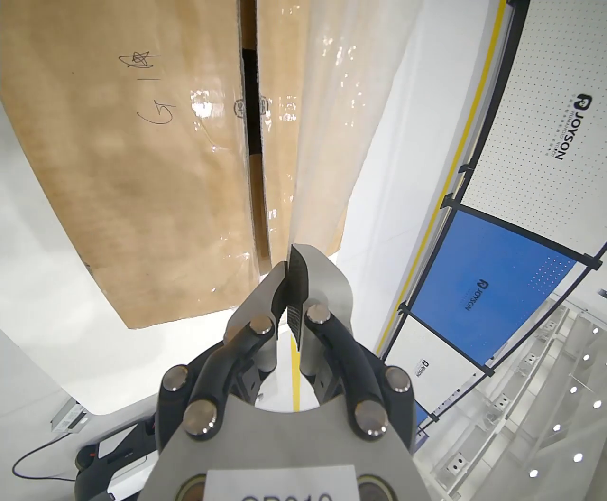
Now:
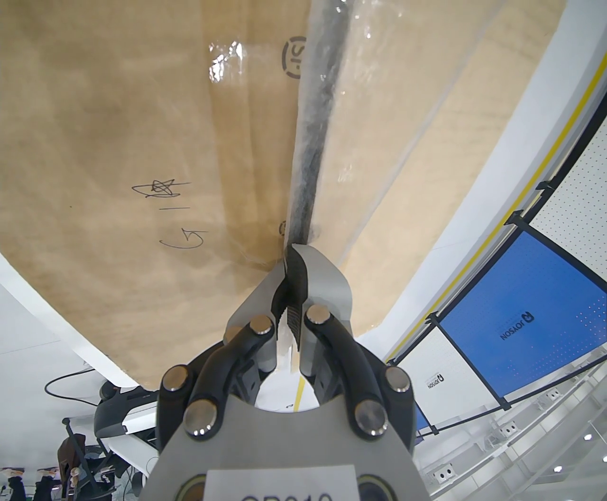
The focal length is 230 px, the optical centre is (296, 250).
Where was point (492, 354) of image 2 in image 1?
[464, 327]
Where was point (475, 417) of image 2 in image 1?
[464, 394]
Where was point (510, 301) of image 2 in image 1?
[464, 274]
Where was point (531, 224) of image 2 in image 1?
[462, 202]
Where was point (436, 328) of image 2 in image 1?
[409, 316]
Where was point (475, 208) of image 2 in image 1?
[413, 197]
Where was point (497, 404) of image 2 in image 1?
[481, 373]
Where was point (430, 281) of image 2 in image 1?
[393, 272]
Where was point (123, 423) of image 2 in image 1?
[108, 490]
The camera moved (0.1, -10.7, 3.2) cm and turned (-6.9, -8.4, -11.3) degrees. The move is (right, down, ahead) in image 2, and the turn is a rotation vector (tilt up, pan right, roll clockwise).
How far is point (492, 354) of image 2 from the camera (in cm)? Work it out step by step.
In image 1: (464, 327)
Lens distortion: too large to triangulate
Estimated depth ≈ 208.0 cm
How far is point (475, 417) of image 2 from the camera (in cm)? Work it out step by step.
In image 1: (464, 394)
Lens distortion: too large to triangulate
Estimated depth ≈ 232.0 cm
